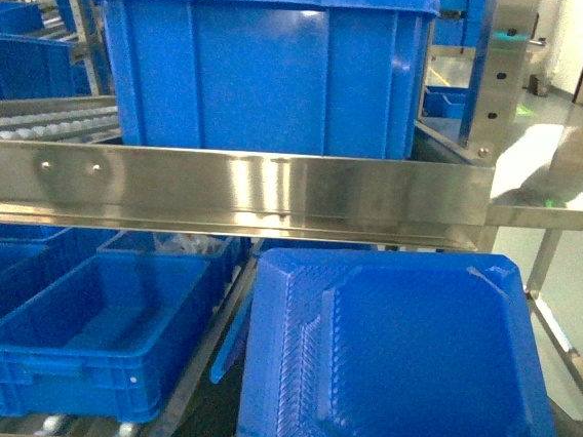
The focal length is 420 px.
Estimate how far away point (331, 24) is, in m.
0.399
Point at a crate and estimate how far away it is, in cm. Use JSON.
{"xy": [339, 96], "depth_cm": 42.7}
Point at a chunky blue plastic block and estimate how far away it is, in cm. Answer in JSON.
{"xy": [393, 368], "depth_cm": 6.4}
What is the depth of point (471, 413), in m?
0.061
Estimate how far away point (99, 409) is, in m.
0.773
